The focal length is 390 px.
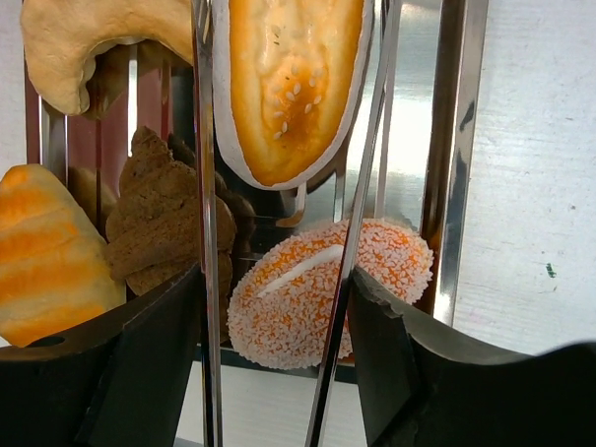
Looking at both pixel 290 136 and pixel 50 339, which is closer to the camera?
pixel 50 339

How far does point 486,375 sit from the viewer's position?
0.045 metres

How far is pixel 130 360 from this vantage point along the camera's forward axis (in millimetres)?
80

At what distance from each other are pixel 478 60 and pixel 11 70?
28.1 cm

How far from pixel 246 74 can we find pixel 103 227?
5.89 inches

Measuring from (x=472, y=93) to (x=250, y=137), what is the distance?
0.119 meters

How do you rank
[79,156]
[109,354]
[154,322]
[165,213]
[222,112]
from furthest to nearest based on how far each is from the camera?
[79,156]
[165,213]
[222,112]
[154,322]
[109,354]

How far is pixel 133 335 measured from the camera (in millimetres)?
82

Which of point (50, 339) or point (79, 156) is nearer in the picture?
point (50, 339)

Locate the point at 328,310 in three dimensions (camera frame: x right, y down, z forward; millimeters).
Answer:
(14, 39, 171)

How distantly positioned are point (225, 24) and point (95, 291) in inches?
5.89

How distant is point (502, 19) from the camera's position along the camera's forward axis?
0.198m

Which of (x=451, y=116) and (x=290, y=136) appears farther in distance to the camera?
(x=451, y=116)

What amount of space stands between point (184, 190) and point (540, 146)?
186mm

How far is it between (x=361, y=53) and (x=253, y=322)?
0.134 meters

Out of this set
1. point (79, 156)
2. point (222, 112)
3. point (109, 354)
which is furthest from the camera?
point (79, 156)

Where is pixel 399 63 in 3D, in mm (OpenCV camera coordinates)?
(54, -85, 207)

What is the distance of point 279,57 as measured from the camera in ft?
0.513

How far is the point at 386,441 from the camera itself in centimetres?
8.9

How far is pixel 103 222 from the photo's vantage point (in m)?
0.243

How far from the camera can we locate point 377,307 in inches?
3.94

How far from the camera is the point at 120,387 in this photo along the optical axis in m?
0.076

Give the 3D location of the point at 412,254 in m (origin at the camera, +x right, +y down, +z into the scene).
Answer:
(0.055, 0.015, 0.185)
